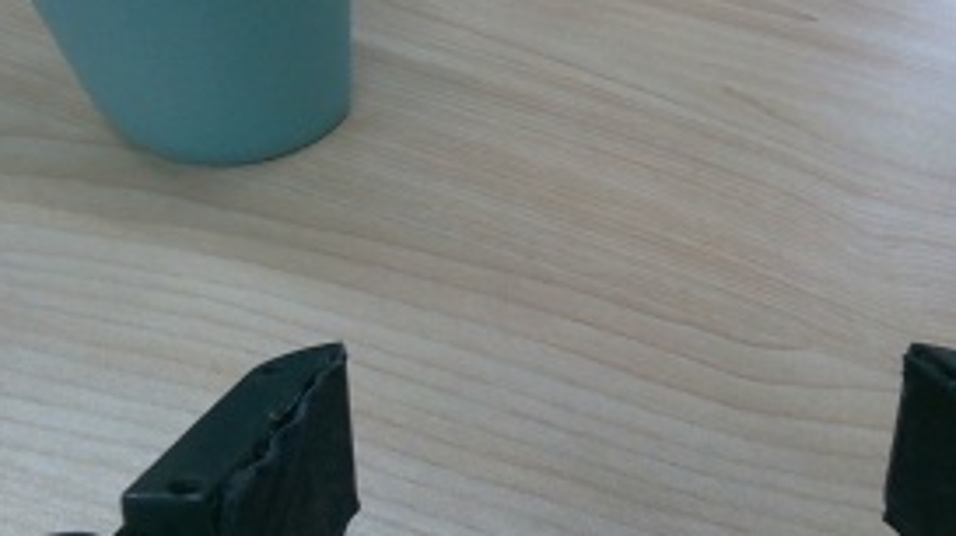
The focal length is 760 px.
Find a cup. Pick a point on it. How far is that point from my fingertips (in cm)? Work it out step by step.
Where the fingertips would meet: at (615, 383), depth ≈ 11.2 cm
Cup: at (194, 8), depth ≈ 15.9 cm
Ahead = object depth − fingertip depth = 15.9 − 11.2 = 4.7 cm
Right of the fingertips ≈ -8.5 cm
Down from the fingertips ≈ -7.6 cm
Distance = √(ahead² + right² + down²) = √(4.7² + (-8.5)² + (-7.6)²) = 12.3 cm
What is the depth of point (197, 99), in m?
0.179
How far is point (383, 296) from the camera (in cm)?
17.8
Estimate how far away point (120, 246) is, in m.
0.178
